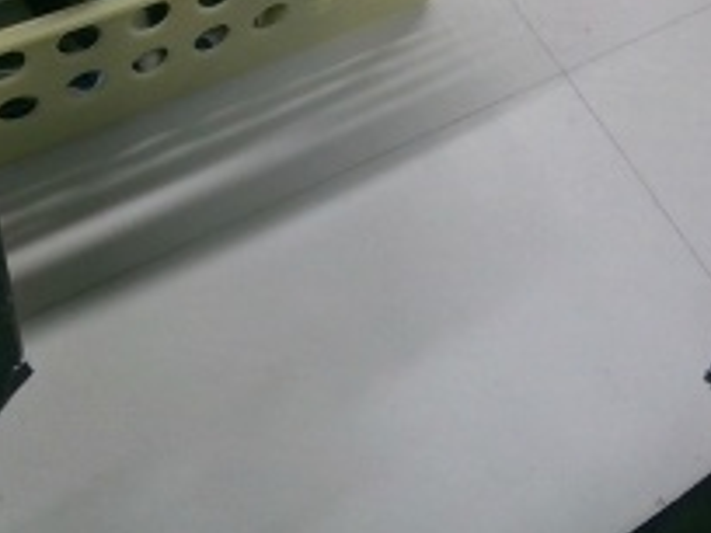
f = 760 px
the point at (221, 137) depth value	18.5cm
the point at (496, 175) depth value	19.9cm
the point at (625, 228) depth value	20.2cm
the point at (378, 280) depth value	18.0cm
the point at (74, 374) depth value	15.7cm
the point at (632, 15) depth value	23.0cm
